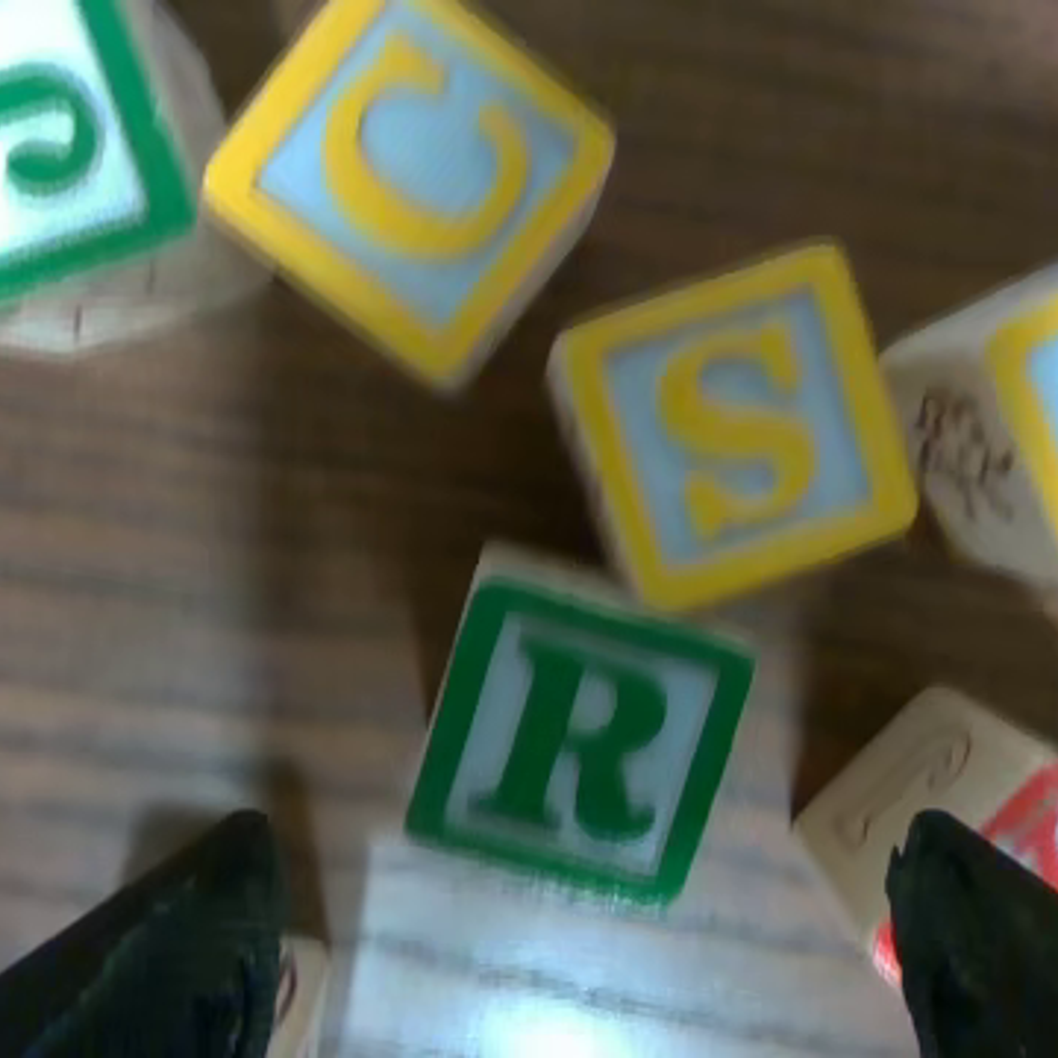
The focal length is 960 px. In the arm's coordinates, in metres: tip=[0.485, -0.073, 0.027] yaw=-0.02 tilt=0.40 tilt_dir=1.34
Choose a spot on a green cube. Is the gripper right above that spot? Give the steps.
Green cube: pixel (595, 692)
Where the gripper would land: (568, 858)
Error right in the image ~ 0.003 m
Error up in the image ~ 0.017 m
Image right, in the arm's axes = (cos(yaw), sin(yaw)) = (cos(-0.02), sin(-0.02)) = (1.000, -0.020)
Image up, in the arm's axes = (-sin(yaw), cos(yaw)) = (0.020, 1.000)
Move = error right * image right + error up * image up = 0.003 * (1.000, -0.020) + 0.017 * (0.020, 1.000) = (0.003, 0.017) m
Target = tip + move = (0.485, -0.073) + (0.003, 0.017) = (0.488, -0.056) m
Length of the move = sqrt(0.003**2 + 0.017**2) = 0.017 m
Lined up (within 0.02 m)? 0.017 < 0.02, so yes
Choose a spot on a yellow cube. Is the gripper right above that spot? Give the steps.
Yellow cube: pixel (407, 171)
Where the gripper would land: (568, 858)
Error right in the image ~ -0.016 m
Error up in the image ~ 0.067 m
Image right, in the arm's axes = (cos(yaw), sin(yaw)) = (cos(-0.02), sin(-0.02)) = (1.000, -0.020)
Image up, in the arm's axes = (-sin(yaw), cos(yaw)) = (0.020, 1.000)
Move = error right * image right + error up * image up = -0.016 * (1.000, -0.020) + 0.067 * (0.020, 1.000) = (-0.015, 0.067) m
Target = tip + move = (0.485, -0.073) + (-0.015, 0.067) = (0.470, -0.006) m
Length of the move = sqrt((-0.015)**2 + 0.067**2) = 0.069 m
Lined up (within 0.02 m)? 0.069 >= 0.02, so no
